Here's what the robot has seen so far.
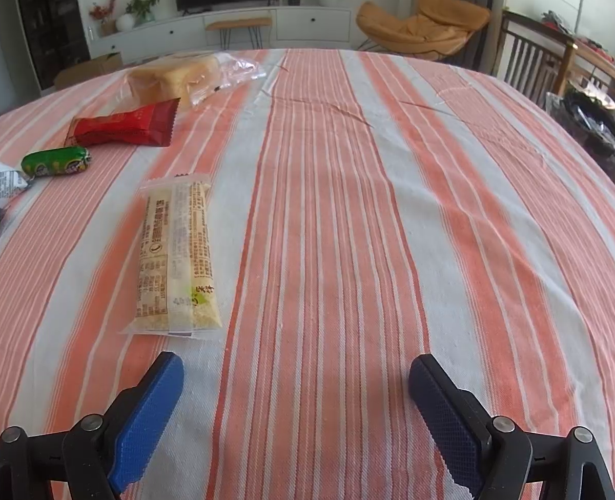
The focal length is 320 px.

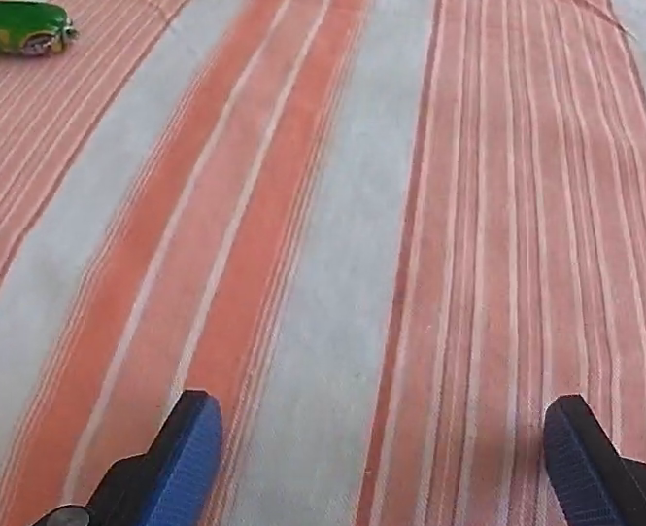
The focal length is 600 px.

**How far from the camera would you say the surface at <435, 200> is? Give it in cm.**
16 centimeters

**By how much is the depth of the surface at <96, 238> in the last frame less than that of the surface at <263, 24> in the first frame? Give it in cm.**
179 centimeters

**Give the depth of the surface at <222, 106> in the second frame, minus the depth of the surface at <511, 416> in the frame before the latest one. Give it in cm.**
10 centimeters

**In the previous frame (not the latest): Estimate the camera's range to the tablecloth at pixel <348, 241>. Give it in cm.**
16 centimeters

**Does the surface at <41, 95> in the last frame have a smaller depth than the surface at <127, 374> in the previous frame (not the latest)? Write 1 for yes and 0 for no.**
0

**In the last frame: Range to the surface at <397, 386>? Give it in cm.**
13 centimeters

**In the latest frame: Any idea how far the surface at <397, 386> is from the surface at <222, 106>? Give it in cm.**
11 centimeters

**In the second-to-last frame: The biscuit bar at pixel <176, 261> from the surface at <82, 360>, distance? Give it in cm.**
7 centimeters

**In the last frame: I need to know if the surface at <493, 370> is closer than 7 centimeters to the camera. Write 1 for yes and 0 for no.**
0

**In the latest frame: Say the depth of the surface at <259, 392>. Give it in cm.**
13 centimeters

